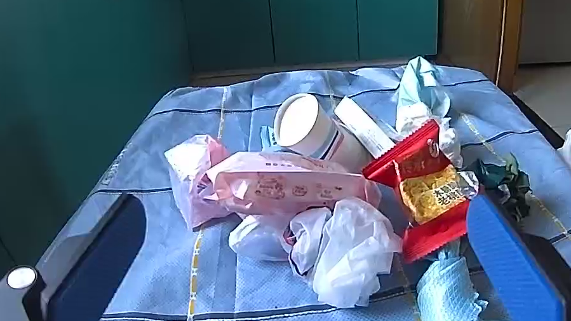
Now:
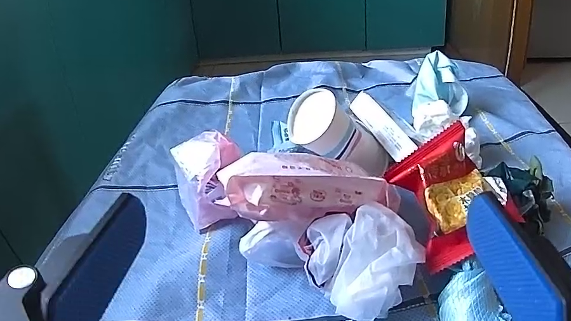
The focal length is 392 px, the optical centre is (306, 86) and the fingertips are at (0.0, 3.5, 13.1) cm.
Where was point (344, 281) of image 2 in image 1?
[324, 268]
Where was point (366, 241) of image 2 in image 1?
[344, 232]
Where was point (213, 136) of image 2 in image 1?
[204, 139]
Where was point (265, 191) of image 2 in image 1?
[250, 186]
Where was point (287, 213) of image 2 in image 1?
[271, 207]
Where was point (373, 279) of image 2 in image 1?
[351, 266]
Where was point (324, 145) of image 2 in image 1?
[308, 147]
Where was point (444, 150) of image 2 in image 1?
[418, 147]
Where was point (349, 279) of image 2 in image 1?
[328, 266]
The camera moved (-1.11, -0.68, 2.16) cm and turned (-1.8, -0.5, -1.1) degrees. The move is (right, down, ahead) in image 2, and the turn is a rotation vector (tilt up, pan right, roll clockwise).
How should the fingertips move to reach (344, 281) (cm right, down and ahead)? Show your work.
Same point in image 1: (324, 268)
Lens distortion: too large to triangulate
Depth ≈ 20.9 cm
Right of the camera ≈ 2.3 cm
Down from the camera ≈ 11.4 cm
From the fingertips = (right, down, depth) − fingertips = (2.3, 11.4, 20.9) − (0.0, 3.5, 13.1) = (2.3, 7.9, 7.8) cm
If I closed now, would that point be between the fingertips? no
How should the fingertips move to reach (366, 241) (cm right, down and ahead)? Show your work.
Same point in image 1: (344, 232)
Lens distortion: too large to triangulate
Depth ≈ 21.9 cm
Right of the camera ≈ 3.6 cm
Down from the camera ≈ 9.3 cm
From the fingertips = (right, down, depth) − fingertips = (3.6, 9.3, 21.9) − (0.0, 3.5, 13.1) = (3.6, 5.8, 8.8) cm
If I closed now, would that point be between the fingertips? no
